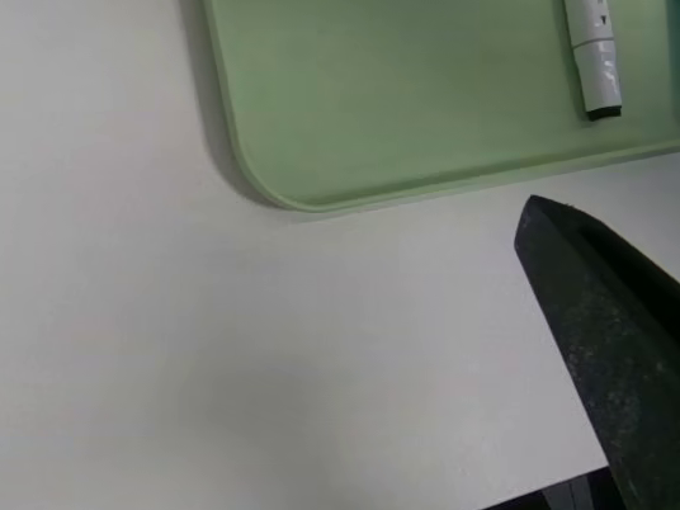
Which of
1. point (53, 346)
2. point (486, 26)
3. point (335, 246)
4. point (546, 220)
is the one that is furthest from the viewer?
point (486, 26)

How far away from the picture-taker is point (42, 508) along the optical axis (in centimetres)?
28.5

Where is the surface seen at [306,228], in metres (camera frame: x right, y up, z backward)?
(-0.015, 0.011, -0.349)

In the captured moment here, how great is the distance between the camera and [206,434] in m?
0.319

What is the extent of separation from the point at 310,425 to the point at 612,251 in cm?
23.9

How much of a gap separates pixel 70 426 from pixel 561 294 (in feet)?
0.720

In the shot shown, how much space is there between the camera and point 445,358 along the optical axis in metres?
0.378

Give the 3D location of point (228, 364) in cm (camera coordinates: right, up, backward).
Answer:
(-4.5, -4.4, -32.6)

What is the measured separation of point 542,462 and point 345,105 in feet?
0.605

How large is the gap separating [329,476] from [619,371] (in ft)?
0.820

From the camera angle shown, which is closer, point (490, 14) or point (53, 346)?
point (53, 346)

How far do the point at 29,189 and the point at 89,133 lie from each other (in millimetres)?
32

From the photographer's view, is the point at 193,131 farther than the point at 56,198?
Yes

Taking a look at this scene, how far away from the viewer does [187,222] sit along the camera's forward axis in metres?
0.322

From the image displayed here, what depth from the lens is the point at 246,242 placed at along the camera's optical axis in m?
0.334

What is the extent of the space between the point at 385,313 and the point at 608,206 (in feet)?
0.446

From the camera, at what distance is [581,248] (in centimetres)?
12.0

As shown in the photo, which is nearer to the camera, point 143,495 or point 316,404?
point 143,495

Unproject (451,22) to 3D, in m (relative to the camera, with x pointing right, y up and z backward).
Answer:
(0.048, 0.106, -0.391)

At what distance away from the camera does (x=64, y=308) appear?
29.4 centimetres

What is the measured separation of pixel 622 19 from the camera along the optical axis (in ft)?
1.456

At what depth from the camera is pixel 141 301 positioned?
0.310m

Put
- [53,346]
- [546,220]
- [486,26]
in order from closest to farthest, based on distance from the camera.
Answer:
[546,220] → [53,346] → [486,26]
